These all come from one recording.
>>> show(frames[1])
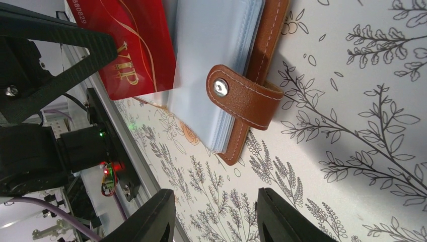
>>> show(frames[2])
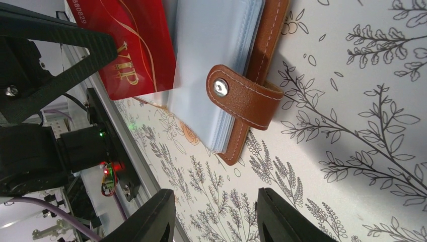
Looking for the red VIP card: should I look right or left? Left
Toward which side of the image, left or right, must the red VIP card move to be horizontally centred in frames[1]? Right
